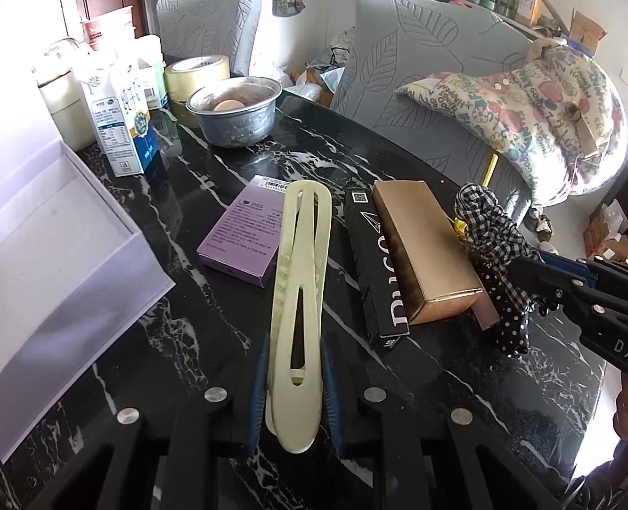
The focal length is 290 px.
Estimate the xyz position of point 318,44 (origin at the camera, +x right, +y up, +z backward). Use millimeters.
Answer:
(69, 1663, -1837)

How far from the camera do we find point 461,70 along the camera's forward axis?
0.352 metres

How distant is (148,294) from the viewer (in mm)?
164

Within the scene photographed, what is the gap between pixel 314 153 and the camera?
0.284 m

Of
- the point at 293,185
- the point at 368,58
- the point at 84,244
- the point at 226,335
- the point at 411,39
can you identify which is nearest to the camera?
the point at 293,185

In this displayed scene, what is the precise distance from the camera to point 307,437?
99mm

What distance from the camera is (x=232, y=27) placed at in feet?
1.378

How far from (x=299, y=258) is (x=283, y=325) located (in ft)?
0.095

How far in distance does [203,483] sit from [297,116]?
36.6cm

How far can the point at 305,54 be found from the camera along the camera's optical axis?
186.1 cm

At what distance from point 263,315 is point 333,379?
9.7cm

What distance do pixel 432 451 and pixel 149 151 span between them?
12.86 inches

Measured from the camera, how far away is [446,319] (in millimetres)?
186

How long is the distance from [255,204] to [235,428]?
0.170m

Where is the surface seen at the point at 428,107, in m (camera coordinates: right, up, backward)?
(0.162, 0.205, -0.343)

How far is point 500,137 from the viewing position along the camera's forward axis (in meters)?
0.287

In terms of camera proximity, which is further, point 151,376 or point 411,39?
point 411,39

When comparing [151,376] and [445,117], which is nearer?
[151,376]

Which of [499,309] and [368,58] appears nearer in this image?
[499,309]

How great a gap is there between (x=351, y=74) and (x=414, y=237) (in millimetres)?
431

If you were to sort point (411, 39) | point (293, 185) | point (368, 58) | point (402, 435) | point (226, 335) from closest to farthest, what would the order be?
point (402, 435)
point (293, 185)
point (226, 335)
point (411, 39)
point (368, 58)

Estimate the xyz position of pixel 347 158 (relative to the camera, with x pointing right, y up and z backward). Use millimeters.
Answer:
(36, 98, -284)

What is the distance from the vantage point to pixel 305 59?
1888mm
